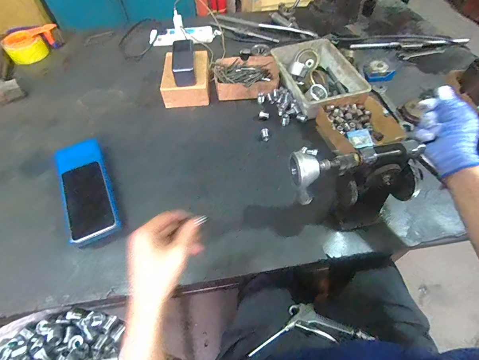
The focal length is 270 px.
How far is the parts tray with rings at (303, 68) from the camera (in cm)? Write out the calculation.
Opposite edges: (281, 46), (315, 117)
Actual span parallel to the image plane ≈ 20.9 cm
Span in pixels = sqrt((315 - 281)^2 + (117 - 46)^2) = 79 px
Distance = focal length * actual span / span in pixels = 270 * 20.9 / 79 = 71.4 cm
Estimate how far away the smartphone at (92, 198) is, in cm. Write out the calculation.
Opposite edges: (82, 165), (96, 236)
Actual span parallel to the image plane ≈ 13.8 cm
Span in pixels = sqrt((96 - 82)^2 + (236 - 165)^2) = 72 px
Distance = focal length * actual span / span in pixels = 270 * 13.8 / 72 = 51.8 cm
